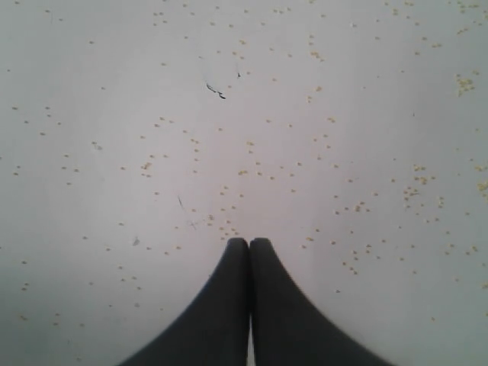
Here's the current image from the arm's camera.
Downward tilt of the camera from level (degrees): 87°
